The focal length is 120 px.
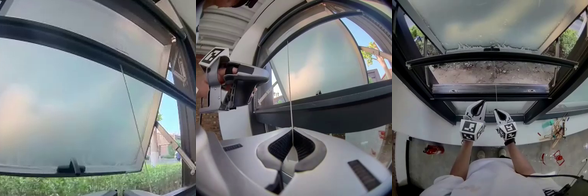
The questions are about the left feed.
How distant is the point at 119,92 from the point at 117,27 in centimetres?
32.1

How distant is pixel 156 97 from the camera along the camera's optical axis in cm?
61.1

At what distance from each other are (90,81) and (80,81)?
0.043 m

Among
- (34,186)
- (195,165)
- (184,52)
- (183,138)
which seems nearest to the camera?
(195,165)

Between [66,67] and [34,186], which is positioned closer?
[66,67]

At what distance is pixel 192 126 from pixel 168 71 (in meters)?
0.340

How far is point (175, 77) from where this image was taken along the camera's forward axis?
564mm

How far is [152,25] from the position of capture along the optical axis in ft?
1.828

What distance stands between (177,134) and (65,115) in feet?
1.676

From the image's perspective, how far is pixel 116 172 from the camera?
0.499 metres

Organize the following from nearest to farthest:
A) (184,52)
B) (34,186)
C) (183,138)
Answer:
(183,138) < (184,52) < (34,186)

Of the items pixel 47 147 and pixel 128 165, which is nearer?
pixel 47 147

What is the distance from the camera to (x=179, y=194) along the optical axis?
196 mm

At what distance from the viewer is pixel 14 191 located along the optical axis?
0.681 m

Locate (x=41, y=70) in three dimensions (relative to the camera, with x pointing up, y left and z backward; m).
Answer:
(0.109, 0.207, -0.444)

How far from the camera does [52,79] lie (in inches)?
17.98

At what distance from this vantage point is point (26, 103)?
418mm

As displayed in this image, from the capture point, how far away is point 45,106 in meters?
0.444

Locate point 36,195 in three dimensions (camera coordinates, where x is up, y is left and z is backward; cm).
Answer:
(-75.6, 55.4, -72.6)

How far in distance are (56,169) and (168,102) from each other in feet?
2.070

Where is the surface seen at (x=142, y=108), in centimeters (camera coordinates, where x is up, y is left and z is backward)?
(-5.0, -23.3, -60.1)

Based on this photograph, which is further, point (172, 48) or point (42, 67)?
point (172, 48)

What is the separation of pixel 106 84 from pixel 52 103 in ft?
0.782
